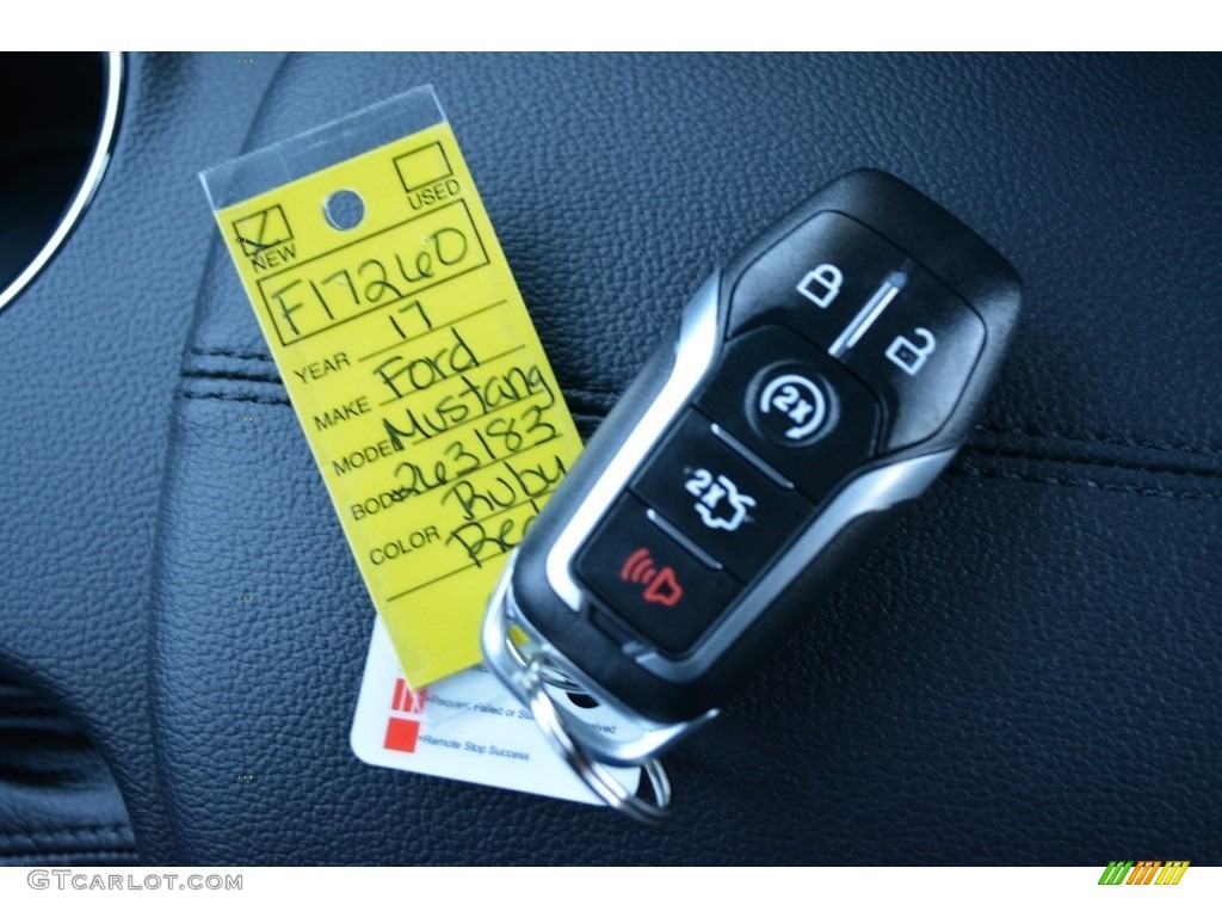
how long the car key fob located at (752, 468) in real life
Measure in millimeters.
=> 79 millimeters
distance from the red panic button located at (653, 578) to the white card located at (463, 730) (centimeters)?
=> 4.2 centimeters
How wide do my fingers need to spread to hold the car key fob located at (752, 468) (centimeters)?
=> 3.4 centimeters
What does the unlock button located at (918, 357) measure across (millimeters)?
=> 14 millimeters
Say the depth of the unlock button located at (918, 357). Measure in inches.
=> 8.8 inches
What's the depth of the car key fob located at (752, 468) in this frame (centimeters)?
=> 21.9 centimeters
